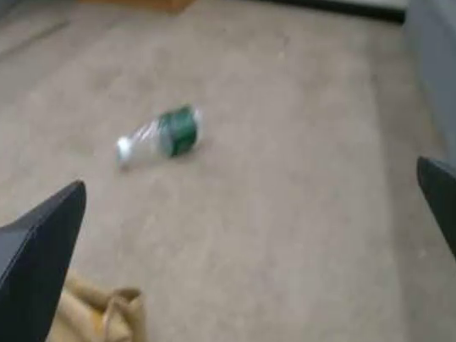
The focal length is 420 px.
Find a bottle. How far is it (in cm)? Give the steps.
Location: (173, 133)
Endpoints: (116, 153), (201, 124)
Size in pixels = sqrt((201 - 116)**2 + (153 - 124)**2) = 90 px
True size ~ 15.8 cm
Depth = focal length * true size / size in pixels = 420 * 15.8 / 90 = 73.7 cm
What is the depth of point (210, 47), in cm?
125.6
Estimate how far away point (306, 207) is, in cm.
68.2
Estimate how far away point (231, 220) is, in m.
0.65
